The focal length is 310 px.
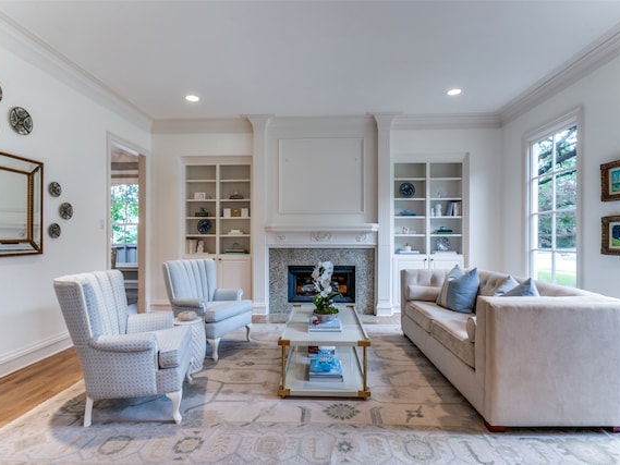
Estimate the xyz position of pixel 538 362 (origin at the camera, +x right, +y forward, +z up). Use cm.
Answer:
(132, 176, -75)

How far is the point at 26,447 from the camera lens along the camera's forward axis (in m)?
1.80

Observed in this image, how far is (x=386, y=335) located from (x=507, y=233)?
8.27 ft

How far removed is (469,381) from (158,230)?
183 inches

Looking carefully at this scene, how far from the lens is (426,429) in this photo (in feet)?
6.16

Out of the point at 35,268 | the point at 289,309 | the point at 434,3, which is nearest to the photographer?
the point at 434,3

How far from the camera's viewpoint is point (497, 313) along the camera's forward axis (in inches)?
69.4

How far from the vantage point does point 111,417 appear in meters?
2.07

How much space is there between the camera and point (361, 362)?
284 centimetres

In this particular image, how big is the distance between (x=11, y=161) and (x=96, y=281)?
1557 mm

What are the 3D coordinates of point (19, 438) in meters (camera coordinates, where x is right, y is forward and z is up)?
(-1.68, 1.87, -1.19)

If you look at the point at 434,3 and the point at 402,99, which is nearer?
the point at 434,3

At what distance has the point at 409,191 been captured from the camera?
16.4 ft

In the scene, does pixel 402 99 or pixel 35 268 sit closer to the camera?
pixel 35 268

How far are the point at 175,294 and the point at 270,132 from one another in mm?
2816

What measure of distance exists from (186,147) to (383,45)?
3390 mm

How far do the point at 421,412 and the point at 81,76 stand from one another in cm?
455

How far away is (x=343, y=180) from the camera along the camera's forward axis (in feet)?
15.7

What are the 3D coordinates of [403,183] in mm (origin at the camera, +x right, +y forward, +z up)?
(1543, 5082, 805)

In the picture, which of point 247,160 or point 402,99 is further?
point 247,160

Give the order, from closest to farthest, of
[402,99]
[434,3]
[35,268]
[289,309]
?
[434,3] → [35,268] → [402,99] → [289,309]

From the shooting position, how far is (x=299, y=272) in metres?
4.93

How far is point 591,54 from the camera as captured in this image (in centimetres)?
292
